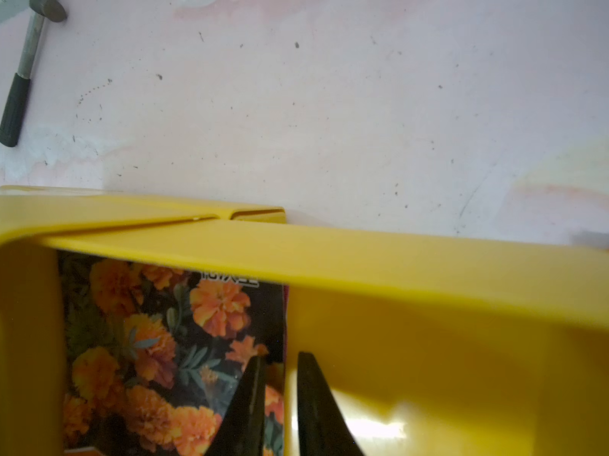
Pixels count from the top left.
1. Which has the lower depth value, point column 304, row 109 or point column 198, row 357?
point column 198, row 357
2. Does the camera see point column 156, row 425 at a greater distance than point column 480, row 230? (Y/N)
N
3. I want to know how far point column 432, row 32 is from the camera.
0.146 m
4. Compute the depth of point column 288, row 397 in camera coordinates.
0.100 m
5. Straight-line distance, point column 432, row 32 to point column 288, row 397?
0.183 m
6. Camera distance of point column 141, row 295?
0.105 m
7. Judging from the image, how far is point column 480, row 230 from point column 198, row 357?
0.153 m
